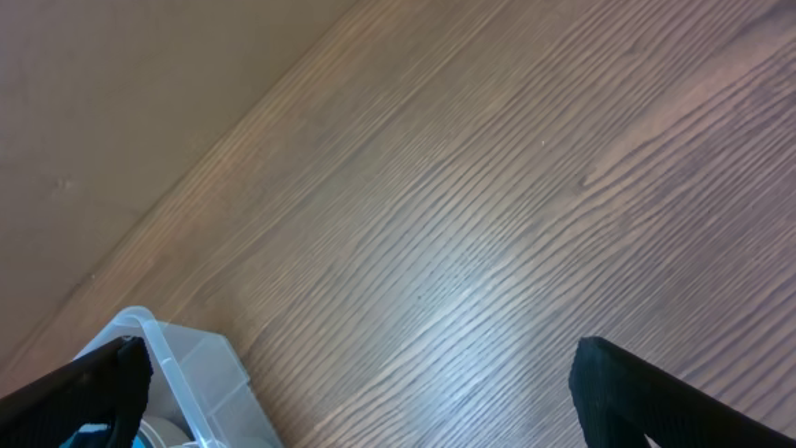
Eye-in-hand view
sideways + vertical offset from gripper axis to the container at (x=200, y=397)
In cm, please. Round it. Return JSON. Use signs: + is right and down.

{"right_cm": -13, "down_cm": 24}

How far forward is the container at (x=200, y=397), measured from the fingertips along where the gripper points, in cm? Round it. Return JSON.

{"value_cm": 21}

